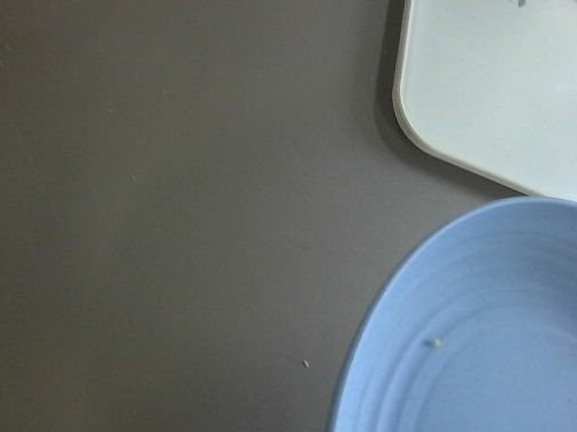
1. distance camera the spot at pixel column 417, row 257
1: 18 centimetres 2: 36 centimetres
1: 18 centimetres
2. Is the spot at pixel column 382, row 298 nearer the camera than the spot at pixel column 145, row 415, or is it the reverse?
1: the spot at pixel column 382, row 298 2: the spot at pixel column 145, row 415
1: the spot at pixel column 382, row 298
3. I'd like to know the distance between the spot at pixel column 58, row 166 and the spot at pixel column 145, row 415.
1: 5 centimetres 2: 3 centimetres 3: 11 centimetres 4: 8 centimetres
3: 11 centimetres
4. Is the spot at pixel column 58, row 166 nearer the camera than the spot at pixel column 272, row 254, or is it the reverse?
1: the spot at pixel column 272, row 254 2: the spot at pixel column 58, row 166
2: the spot at pixel column 58, row 166
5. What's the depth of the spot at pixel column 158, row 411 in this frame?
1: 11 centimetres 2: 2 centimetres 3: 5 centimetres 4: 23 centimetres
4: 23 centimetres
